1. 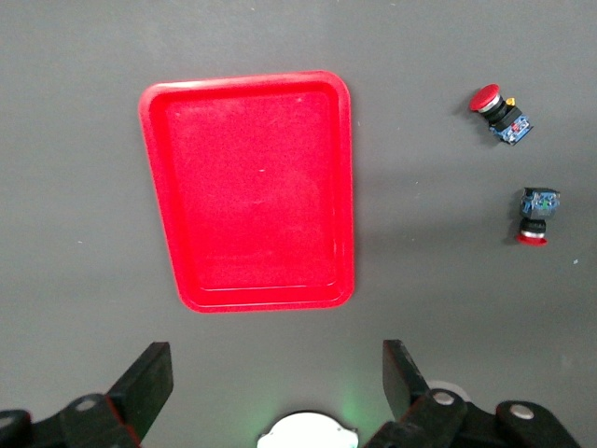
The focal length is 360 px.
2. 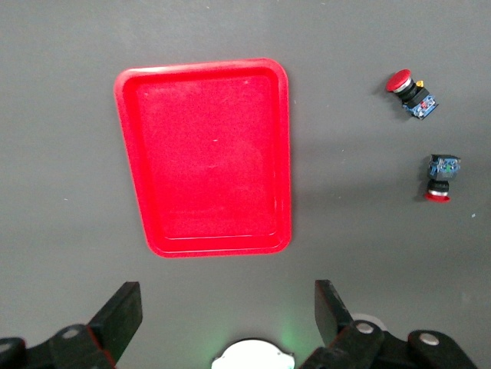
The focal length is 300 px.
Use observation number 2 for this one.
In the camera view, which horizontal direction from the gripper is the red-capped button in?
right
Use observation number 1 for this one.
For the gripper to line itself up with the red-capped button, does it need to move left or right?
right
